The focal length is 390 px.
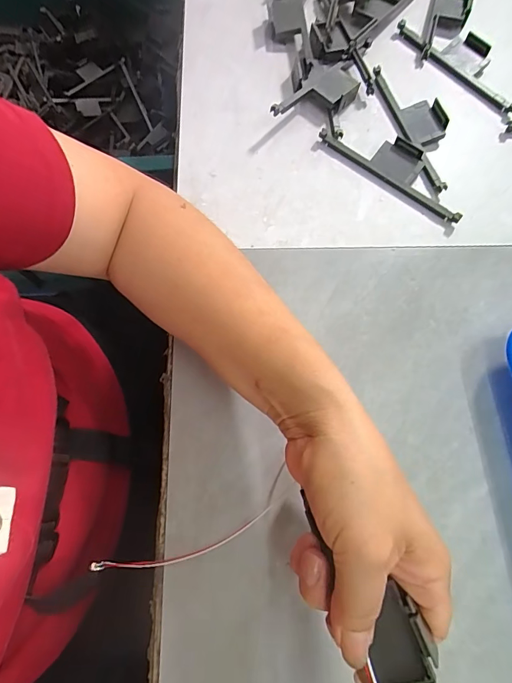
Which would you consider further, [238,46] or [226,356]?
[238,46]

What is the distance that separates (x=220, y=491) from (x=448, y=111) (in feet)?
1.267

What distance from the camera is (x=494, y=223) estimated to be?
0.330 meters

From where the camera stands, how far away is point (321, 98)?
353mm

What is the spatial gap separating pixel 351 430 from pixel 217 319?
0.093 metres

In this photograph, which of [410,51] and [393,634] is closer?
[393,634]

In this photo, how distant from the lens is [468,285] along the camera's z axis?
31.4 cm

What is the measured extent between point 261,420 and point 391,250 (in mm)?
176

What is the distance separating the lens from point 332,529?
6.51 inches

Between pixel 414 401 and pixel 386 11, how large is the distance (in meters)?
0.392

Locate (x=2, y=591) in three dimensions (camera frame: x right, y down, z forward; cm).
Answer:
(-11.9, 11.8, 18.3)

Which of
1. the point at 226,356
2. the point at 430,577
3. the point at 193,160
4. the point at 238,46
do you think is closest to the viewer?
the point at 430,577

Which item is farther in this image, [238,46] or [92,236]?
[238,46]

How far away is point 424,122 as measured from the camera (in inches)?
13.94

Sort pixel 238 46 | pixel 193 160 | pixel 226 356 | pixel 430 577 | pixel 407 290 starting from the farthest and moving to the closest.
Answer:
pixel 238 46 > pixel 193 160 > pixel 407 290 > pixel 226 356 > pixel 430 577

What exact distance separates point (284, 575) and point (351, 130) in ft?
1.207

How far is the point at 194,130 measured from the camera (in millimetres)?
354

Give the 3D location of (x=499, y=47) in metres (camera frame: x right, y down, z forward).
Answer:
(0.234, -0.282, 0.374)

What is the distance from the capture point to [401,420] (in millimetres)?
282

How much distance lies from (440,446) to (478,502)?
4.3 centimetres

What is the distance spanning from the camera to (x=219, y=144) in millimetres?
350

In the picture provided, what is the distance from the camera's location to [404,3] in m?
0.401

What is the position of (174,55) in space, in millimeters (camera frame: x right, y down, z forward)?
(-134, -468, 638)
